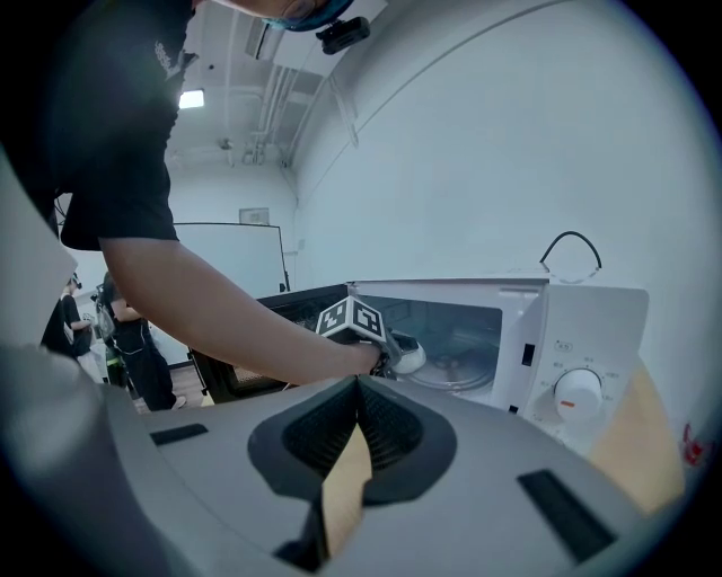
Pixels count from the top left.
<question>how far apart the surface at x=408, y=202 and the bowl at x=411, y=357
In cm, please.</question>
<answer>80.1 cm.</answer>
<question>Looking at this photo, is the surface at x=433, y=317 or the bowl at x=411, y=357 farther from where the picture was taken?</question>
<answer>The surface at x=433, y=317.</answer>
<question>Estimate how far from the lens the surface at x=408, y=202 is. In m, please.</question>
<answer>0.822 m.</answer>
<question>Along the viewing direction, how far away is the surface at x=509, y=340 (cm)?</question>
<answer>12.9 cm.</answer>
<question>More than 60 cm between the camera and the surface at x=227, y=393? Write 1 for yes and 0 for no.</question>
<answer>0</answer>
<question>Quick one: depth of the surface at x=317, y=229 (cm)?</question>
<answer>189.3 cm.</answer>
